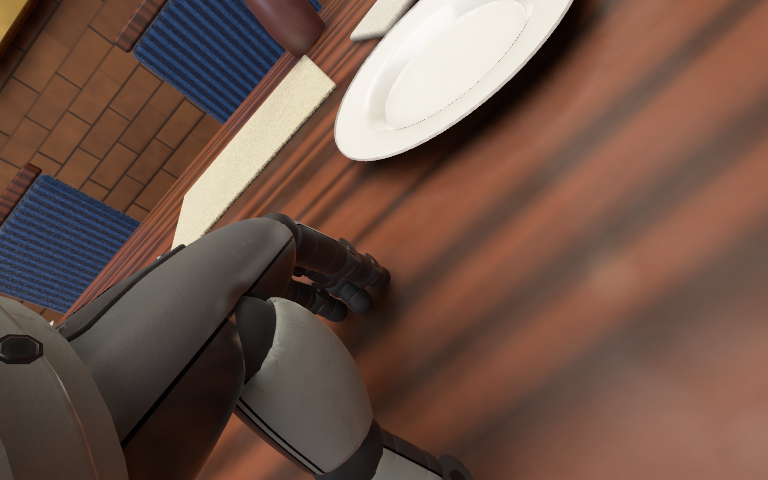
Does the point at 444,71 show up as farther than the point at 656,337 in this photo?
Yes

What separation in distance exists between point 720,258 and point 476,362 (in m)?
0.076

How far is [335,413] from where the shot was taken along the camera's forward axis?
7.8cm

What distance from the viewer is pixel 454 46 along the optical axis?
0.256 m

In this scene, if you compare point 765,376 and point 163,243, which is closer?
point 765,376

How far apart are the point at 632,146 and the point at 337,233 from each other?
0.533 ft

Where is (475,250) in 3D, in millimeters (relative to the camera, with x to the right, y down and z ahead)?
(39, 4, 159)

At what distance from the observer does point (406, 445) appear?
0.094 metres

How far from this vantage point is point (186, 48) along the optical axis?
127.8cm

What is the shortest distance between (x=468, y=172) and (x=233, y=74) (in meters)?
1.432

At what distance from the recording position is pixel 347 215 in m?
0.244

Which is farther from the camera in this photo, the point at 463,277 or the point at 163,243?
the point at 163,243

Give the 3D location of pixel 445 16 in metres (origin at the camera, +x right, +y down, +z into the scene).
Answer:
(0.046, -0.166, 0.278)

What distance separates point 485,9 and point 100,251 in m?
1.810

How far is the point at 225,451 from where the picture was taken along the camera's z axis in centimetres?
20.2

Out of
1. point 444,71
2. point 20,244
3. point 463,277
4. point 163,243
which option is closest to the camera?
point 463,277

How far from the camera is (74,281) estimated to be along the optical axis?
158.6cm

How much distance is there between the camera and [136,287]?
68 millimetres

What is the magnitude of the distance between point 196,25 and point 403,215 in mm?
1415

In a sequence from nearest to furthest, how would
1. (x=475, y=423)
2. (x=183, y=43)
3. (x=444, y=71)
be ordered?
(x=475, y=423)
(x=444, y=71)
(x=183, y=43)

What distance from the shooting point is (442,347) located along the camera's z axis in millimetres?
145

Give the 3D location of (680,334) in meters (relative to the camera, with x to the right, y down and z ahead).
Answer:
(0.078, 0.025, 0.099)

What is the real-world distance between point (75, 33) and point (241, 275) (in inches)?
87.14
